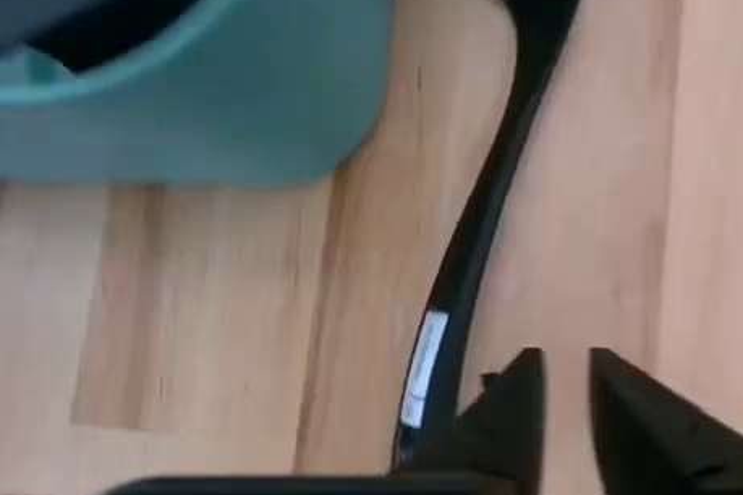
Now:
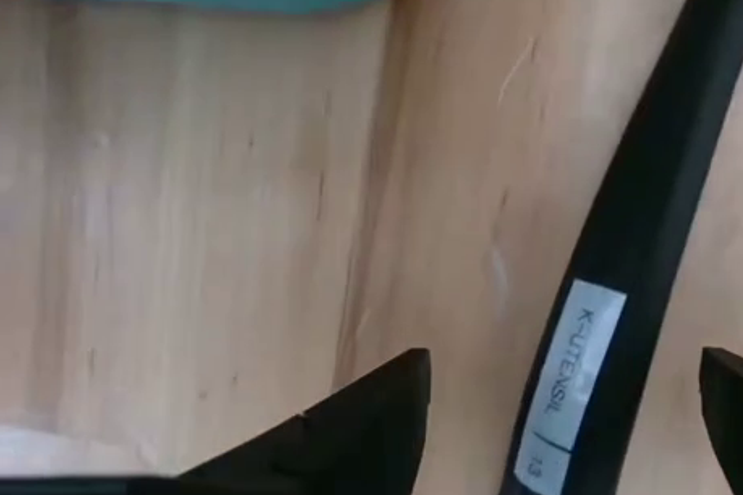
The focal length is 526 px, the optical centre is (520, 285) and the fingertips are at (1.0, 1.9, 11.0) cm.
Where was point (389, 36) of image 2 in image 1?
[332, 194]
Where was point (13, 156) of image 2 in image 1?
[122, 270]
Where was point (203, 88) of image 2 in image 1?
[229, 228]
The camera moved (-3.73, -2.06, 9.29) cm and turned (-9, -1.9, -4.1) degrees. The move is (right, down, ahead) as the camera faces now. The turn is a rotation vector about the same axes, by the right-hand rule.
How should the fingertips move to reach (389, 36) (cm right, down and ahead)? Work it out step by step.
Same point in image 1: (332, 194)
Lens distortion: small
Corrected for the turn = (332, 194) rotated by (9, 1.9, 4.1) degrees = (354, 94)
Parallax in y = 94 − 36 = 58 px
Pixels from centre = 94 − 285 = -191 px
Depth = (focal length × move down − pixels from centre × move ahead) / parallax = (526 × (-2.06) − (-191) × 9.29) / 58 = (-1083.56 − (-1774.39)) / 58 = 690.83 / 58 = 11.9 cm
Right of the camera = (x − centre x) × depth / focal length = (389 − 520) × 11.9 / 526 = -3.0 cm
Down from the camera = (y − centre y) × depth / focal length = (36 − 285) × 11.9 / 526 = -5.6 cm
Offset = (right, down, depth) − fingertips = (-3.0, -5.6, 11.9) − (1.0, 1.9, 11.0) = (-4.0, -7.5, 0.9) cm
Between the fingers? no
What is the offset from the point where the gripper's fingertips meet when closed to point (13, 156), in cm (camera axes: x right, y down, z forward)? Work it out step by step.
Same point in image 1: (122, 270)
Lens distortion: small
Corrected for the turn = (122, 270) rotated by (9, 1.9, 4.1) degrees = (146, 160)
Parallax in x = 146 − 13 = 133 px
Pixels from centre = 146 − 520 = -374 px
Depth = (focal length × move right − pixels from centre × move ahead) / parallax = (526 × (-3.73) − (-374) × 9.29) / 133 = (-1961.98 − (-3474.46)) / 133 = 1512.48 / 133 = 11.4 cm
Right of the camera = (x − centre x) × depth / focal length = (13 − 520) × 11.4 / 526 = -11.0 cm
Down from the camera = (y − centre y) × depth / focal length = (156 − 285) × 11.4 / 526 = -2.8 cm
Offset = (right, down, depth) − fingertips = (-11.0, -2.8, 11.4) − (1.0, 1.9, 11.0) = (-12.0, -4.7, 0.4) cm
Between the fingers? no
